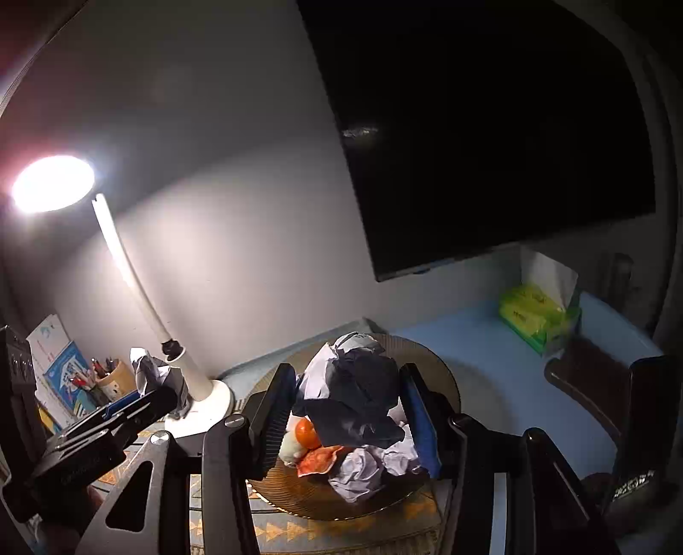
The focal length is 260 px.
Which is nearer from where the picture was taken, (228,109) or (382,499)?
(382,499)

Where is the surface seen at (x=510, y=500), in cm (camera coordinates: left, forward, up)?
(-4.9, 4.9, -5.8)

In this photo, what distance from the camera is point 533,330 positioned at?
0.339 m

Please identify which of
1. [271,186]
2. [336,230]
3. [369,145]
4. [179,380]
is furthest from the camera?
[336,230]

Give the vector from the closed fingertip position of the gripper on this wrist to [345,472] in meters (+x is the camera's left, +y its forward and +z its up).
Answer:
(0.000, 0.098, -0.136)

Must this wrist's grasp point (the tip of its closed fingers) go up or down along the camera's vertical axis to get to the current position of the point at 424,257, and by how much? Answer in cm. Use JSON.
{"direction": "up", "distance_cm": 9.4}

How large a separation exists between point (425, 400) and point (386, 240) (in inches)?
9.84

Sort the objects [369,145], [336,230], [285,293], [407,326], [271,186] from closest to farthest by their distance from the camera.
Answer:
[369,145], [271,186], [336,230], [285,293], [407,326]

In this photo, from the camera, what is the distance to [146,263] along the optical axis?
38.3 cm

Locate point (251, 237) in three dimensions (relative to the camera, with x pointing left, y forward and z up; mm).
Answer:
(150, 396, 105)

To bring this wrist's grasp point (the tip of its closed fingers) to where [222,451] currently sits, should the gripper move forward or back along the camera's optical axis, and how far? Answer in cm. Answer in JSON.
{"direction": "back", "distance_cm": 7.1}

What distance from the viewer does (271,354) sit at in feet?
1.629

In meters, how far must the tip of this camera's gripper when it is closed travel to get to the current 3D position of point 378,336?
0.260

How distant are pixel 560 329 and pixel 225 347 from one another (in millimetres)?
601

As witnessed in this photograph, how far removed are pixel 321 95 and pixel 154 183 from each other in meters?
0.311

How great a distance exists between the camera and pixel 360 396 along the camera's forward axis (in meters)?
0.102

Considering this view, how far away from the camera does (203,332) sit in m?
0.459

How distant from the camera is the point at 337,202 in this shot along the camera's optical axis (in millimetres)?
389

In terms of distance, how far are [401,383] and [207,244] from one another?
0.400m

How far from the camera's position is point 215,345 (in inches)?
18.67

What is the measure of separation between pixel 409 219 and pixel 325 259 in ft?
0.565

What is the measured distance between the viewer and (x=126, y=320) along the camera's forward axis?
425mm

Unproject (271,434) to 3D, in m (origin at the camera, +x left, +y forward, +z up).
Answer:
(0.024, 0.077, -0.044)

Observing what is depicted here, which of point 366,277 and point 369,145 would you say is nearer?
point 369,145

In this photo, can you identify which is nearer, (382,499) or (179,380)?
(179,380)

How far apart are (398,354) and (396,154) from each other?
0.261 meters

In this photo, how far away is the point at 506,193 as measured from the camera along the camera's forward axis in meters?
0.283
